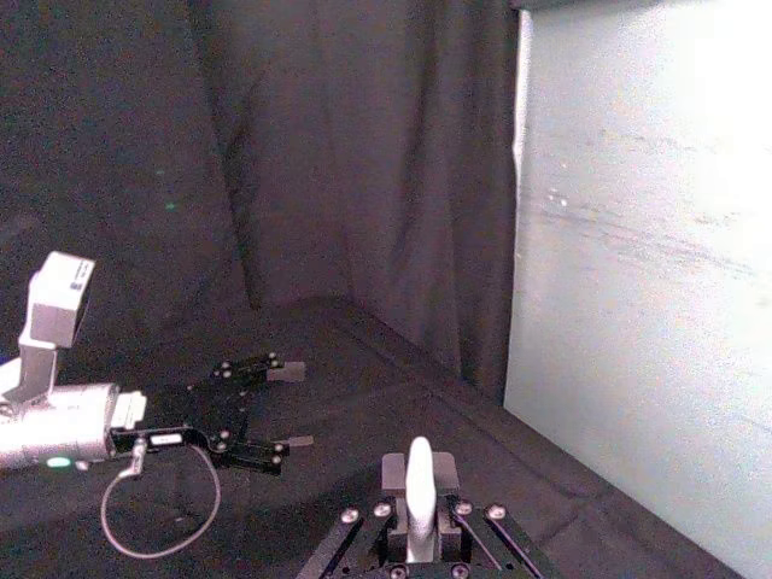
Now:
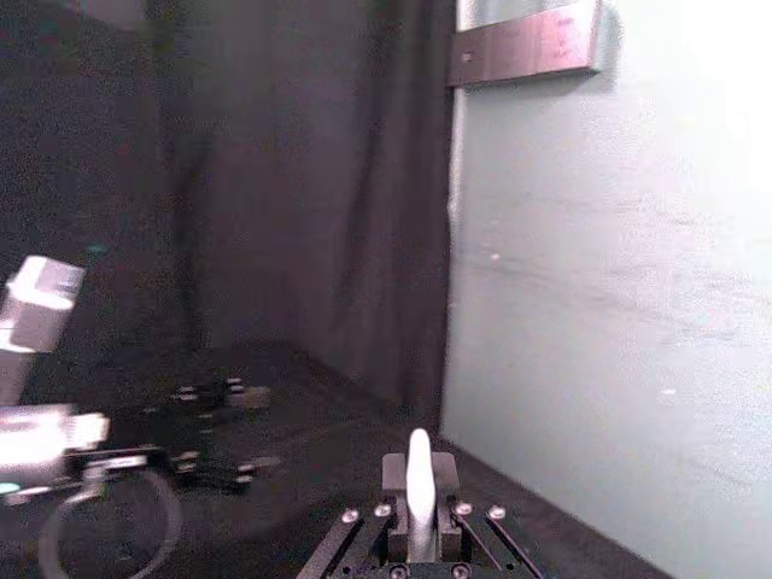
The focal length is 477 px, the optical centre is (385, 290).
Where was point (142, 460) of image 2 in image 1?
[180, 438]
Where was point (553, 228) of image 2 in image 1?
[631, 170]
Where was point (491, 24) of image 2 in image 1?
out of view
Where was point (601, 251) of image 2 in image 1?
[688, 196]
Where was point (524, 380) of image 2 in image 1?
[593, 337]
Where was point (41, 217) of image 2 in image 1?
[101, 185]
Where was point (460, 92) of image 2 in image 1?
[525, 14]
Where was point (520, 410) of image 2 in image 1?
[589, 368]
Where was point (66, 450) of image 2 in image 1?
[109, 429]
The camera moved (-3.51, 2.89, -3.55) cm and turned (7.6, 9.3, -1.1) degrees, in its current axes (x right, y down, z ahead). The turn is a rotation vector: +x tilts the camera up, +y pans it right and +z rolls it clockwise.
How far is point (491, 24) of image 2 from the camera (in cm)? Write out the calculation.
Same point in image 1: out of view, so can't triangulate
Depth by eye ≈ 76.9 cm
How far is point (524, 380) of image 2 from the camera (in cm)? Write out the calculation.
Same point in image 1: (593, 337)
Lens distortion: small
Corrected for the turn = (593, 337) rotated by (-7.6, -9.3, 1.1) degrees = (508, 401)
Disparity in y = 401 − 380 = 21 px
Pixels from centre = 401 − 290 = 111 px
Depth = (focal length × move down − pixels from centre × move ahead) ÷ disparity = (477 × 2.89 − 111 × (-3.55)) ÷ 21 = (1378.53 − (-394.05)) ÷ 21 = 1772.58 ÷ 21 = 84.4 cm
